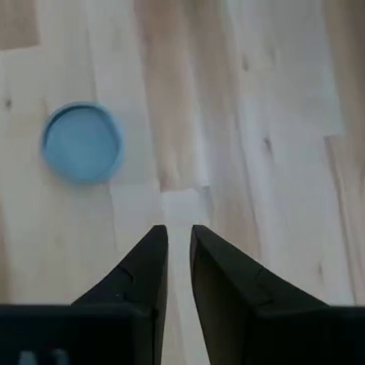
tool tip to the can at (81, 142):
177 mm.
